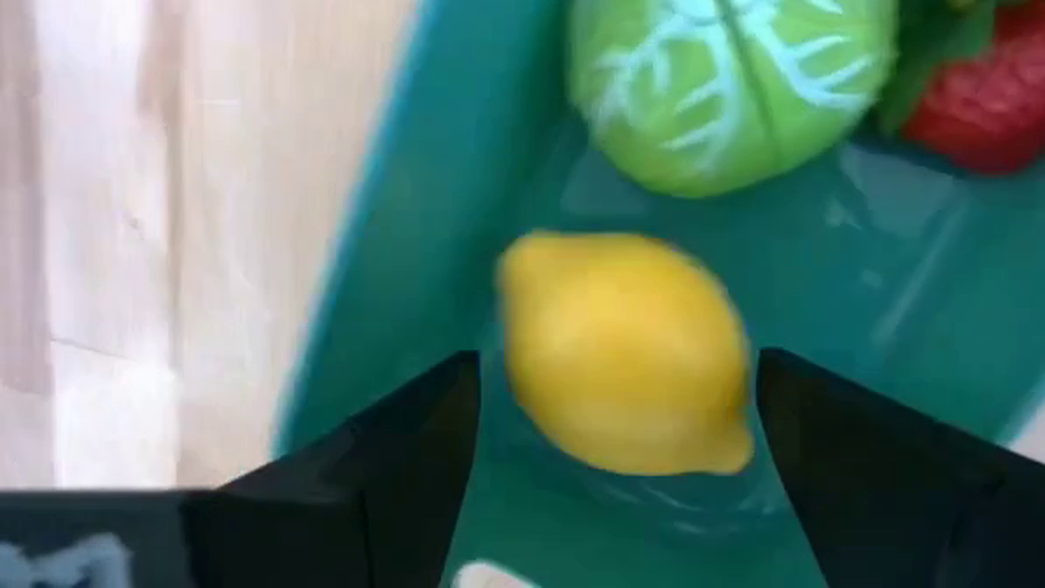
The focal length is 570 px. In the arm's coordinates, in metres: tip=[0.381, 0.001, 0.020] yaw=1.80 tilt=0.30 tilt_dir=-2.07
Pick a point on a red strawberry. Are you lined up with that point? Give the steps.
Red strawberry: at (1009, 79)
Going straight down, the gripper lands at: (617, 373)
Gap right in the image ≈ 0.063 m
Gap up in the image ≈ 0.053 m
Image right, in the arm's axes = (cos(yaw), sin(yaw)) = (cos(1.80), sin(1.80)) = (-0.227, 0.974)
Image up, in the arm's axes = (-sin(yaw), cos(yaw)) = (-0.974, -0.227)
Move = gap right × image right + gap up × image up = 0.063 × (-0.227, 0.974) + 0.053 × (-0.974, -0.227) = (-0.066, 0.049) m
New position = tip + move = (0.381, 0.001) + (-0.066, 0.049) = (0.315, 0.050) m
Length of the move = √((-0.066)² + 0.049²) = 0.082 m
Lined up (within 0.02 m)? 0.082 ≥ 0.02, so no
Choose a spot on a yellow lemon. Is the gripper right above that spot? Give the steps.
Yellow lemon: at (624, 352)
Going straight down, the gripper lands at: (617, 373)
Gap right in the image ≈ 0.003 m
Gap up in the image ≈ 0.008 m
Image right, in the arm's axes = (cos(yaw), sin(yaw)) = (cos(1.80), sin(1.80)) = (-0.227, 0.974)
Image up, in the arm's axes = (-sin(yaw), cos(yaw)) = (-0.974, -0.227)
Move = gap right × image right + gap up × image up = 0.003 × (-0.227, 0.974) + 0.008 × (-0.974, -0.227) = (-0.008, 0.001) m
New position = tip + move = (0.381, 0.001) + (-0.008, 0.001) = (0.373, 0.002) m
Length of the move = √((-0.008)² + 0.001²) = 0.008 m
Lined up (within 0.02 m)? 0.008 < 0.02, so yes
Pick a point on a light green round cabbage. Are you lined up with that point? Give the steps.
Light green round cabbage: at (727, 63)
Going straight down, the gripper lands at: (617, 373)
Gap right in the image ≈ 0.018 m
Gap up in the image ≈ 0.053 m
Image right, in the arm's axes = (cos(yaw), sin(yaw)) = (cos(1.80), sin(1.80)) = (-0.227, 0.974)
Image up, in the arm's axes = (-sin(yaw), cos(yaw)) = (-0.974, -0.227)
Move = gap right × image right + gap up × image up = 0.018 × (-0.227, 0.974) + 0.053 × (-0.974, -0.227) = (-0.056, 0.006) m
New position = tip + move = (0.381, 0.001) + (-0.056, 0.006) = (0.325, 0.007) m
Length of the move = √((-0.056)² + 0.006²) = 0.056 m
Lined up (within 0.02 m)? 0.056 ≥ 0.02, so no
